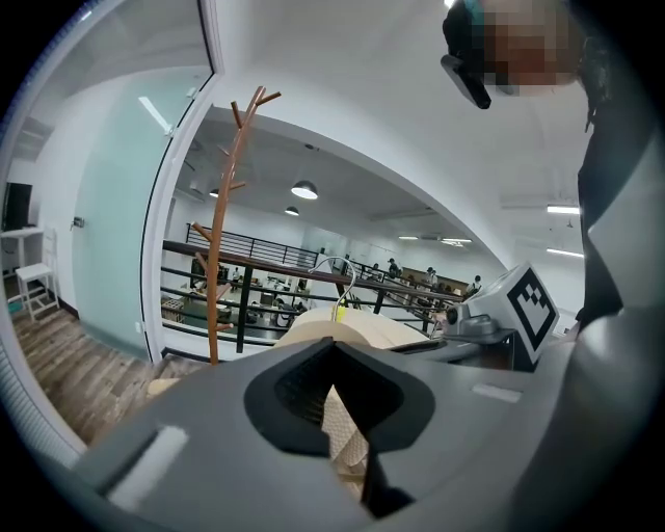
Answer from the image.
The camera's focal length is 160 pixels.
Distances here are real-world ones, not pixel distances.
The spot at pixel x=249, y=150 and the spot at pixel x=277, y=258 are 179 in apart.
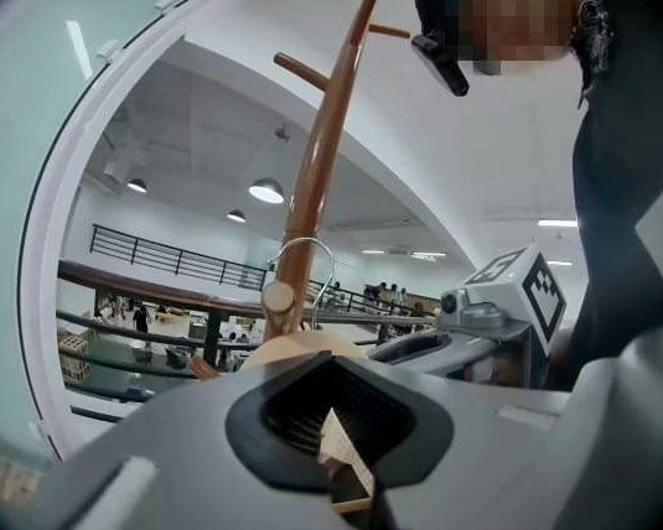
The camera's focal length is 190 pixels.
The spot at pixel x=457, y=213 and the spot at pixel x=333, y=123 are 132 in apart.
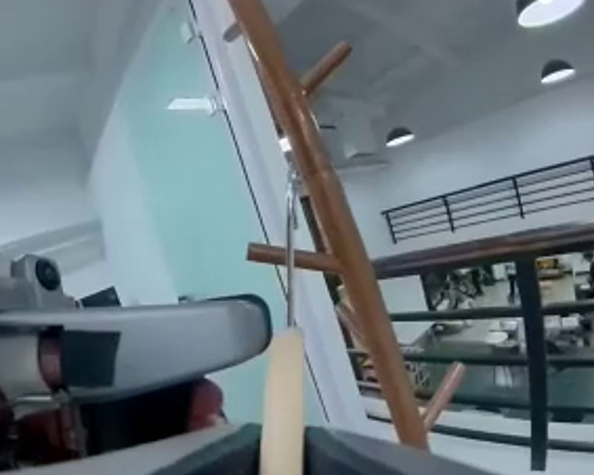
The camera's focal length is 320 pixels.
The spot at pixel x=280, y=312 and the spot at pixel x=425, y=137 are 251 in apart.
